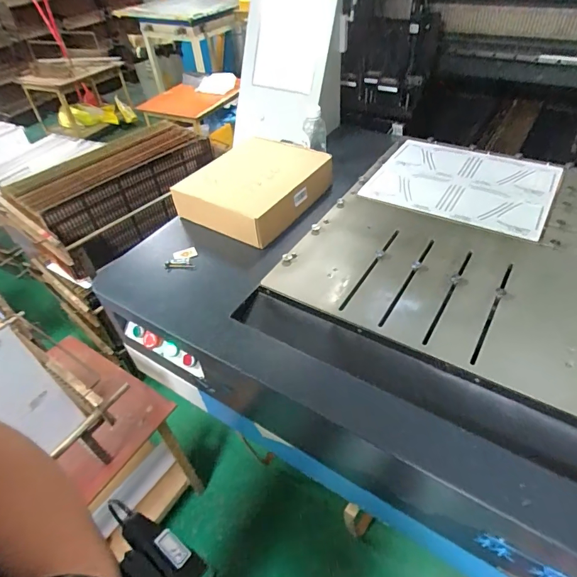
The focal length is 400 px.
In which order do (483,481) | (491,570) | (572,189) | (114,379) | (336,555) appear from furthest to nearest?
(336,555)
(114,379)
(572,189)
(491,570)
(483,481)

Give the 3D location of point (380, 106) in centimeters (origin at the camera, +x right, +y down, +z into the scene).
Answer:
(30.3, -59.9, 132.2)

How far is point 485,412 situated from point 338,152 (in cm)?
83.3

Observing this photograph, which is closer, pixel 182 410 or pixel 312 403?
pixel 312 403

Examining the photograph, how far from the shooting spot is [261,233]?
902 mm

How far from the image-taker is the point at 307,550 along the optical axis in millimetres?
1196

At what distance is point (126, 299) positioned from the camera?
0.849 m

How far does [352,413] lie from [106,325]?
102.4 cm

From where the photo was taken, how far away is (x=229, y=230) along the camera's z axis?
0.940m

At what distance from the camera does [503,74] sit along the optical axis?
49.84 inches

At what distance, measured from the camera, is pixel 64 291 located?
53.33 inches

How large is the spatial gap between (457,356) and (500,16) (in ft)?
3.483

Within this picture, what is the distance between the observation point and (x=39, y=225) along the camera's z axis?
1150 mm

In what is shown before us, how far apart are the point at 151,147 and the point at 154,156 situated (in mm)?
62

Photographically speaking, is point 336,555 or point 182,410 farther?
point 182,410

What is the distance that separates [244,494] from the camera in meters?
1.320

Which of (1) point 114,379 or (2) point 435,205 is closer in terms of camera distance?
(2) point 435,205

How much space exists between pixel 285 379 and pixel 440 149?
33.97 inches

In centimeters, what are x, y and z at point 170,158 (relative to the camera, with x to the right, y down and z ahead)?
(-40.9, -44.8, 138.6)

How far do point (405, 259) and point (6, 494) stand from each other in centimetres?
71.5

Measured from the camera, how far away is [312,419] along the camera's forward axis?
64.0 centimetres

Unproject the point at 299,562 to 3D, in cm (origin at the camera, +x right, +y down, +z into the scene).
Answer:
(3.2, 80.4, 117.9)

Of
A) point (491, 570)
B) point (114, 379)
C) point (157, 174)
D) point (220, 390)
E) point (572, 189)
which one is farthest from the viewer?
point (157, 174)
